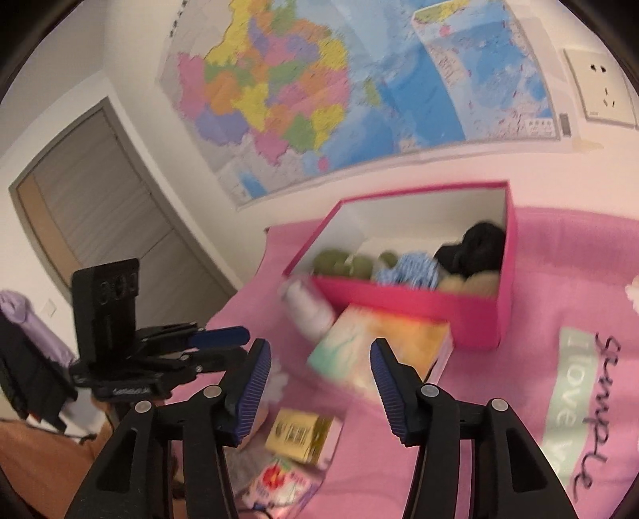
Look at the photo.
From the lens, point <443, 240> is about 34.0cm away.
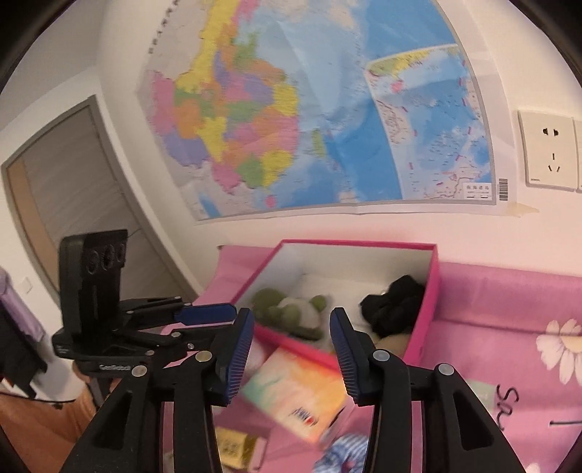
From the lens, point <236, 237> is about 66.3cm away.
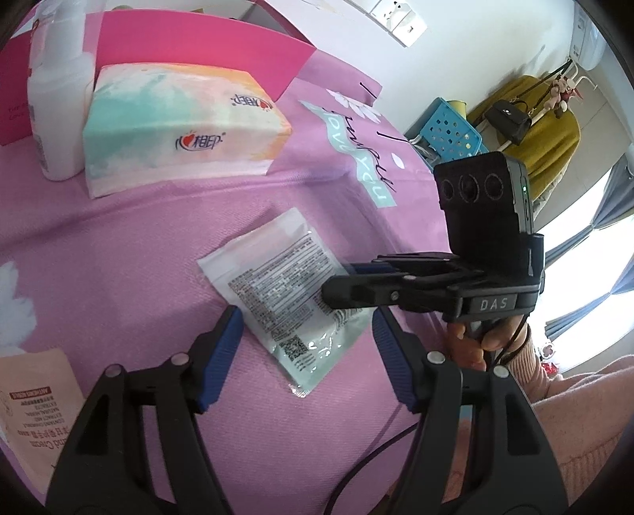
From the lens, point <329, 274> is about 14.7cm away.
